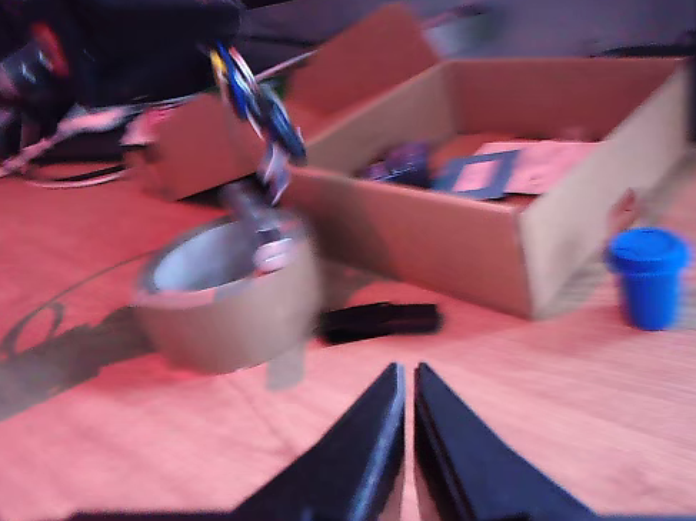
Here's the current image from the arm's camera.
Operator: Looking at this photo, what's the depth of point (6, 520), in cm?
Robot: Around 33.0 centimeters.
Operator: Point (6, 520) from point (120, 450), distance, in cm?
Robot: Looks like 5.8 centimeters.
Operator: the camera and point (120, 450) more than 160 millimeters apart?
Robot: yep
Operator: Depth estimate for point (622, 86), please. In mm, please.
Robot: Around 437 millimeters.
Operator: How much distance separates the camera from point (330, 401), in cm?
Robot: Roughly 33.5 centimeters.
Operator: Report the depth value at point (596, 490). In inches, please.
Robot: Estimated at 9.8 inches.
